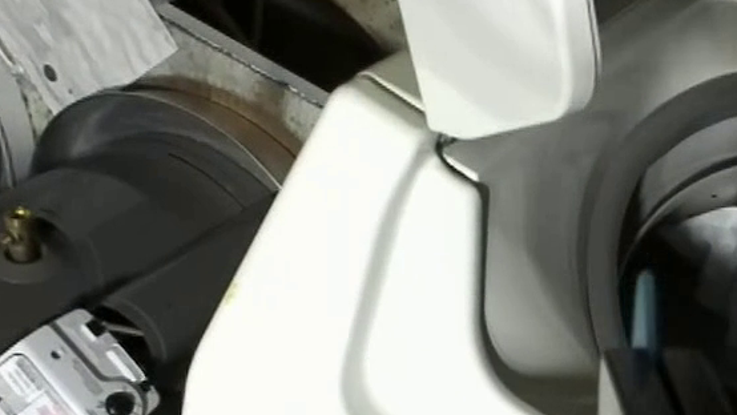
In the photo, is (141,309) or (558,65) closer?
(558,65)

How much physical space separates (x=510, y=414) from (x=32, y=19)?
3.192 feet

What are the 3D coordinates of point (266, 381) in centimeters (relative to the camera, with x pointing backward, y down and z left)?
(-50.5, 9.0, 5.1)

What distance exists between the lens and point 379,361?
1.579 feet

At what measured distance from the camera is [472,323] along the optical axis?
0.473m

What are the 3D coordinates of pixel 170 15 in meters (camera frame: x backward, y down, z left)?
(-1.177, -0.218, 0.222)

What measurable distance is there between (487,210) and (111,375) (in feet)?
1.545

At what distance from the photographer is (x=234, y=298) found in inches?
20.37

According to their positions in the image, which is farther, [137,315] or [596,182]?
[137,315]

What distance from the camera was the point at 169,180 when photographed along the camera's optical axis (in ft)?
3.659

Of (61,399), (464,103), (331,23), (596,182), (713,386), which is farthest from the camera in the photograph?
(331,23)

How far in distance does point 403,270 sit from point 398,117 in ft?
0.246

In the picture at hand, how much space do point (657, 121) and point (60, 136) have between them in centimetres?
79.9

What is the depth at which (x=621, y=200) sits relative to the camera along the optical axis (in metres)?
0.626

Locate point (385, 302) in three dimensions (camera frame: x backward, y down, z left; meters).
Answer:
(-0.484, 0.047, -0.009)

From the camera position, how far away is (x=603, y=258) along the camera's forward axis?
591 millimetres

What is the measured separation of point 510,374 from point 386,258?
84 millimetres

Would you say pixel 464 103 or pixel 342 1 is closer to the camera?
pixel 464 103

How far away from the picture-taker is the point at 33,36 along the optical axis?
4.123 ft

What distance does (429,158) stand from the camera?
18.71 inches

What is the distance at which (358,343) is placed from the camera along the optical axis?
48.3cm

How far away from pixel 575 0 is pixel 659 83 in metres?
0.335

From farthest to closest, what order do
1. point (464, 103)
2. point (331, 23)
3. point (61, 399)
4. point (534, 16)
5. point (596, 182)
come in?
1. point (331, 23)
2. point (61, 399)
3. point (596, 182)
4. point (464, 103)
5. point (534, 16)
